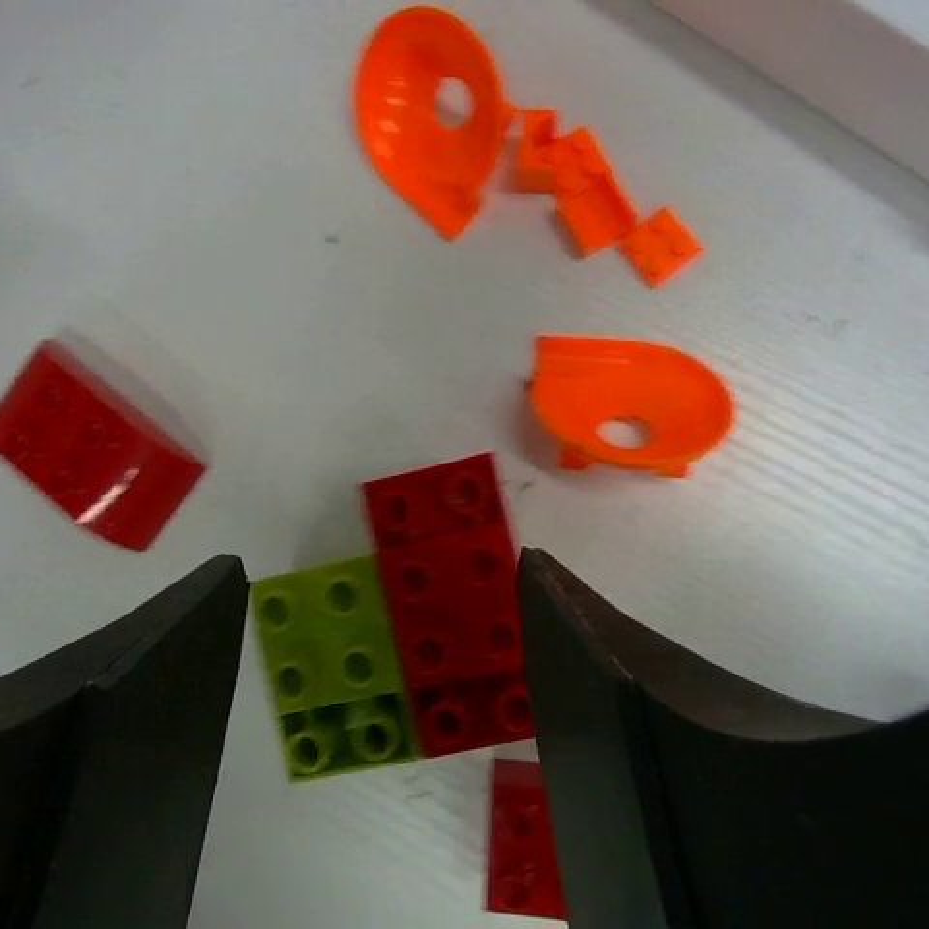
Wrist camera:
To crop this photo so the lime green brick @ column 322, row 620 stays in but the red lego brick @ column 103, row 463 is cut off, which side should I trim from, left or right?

Left

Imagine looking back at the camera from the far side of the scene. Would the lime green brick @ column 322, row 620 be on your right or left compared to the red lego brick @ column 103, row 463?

Left

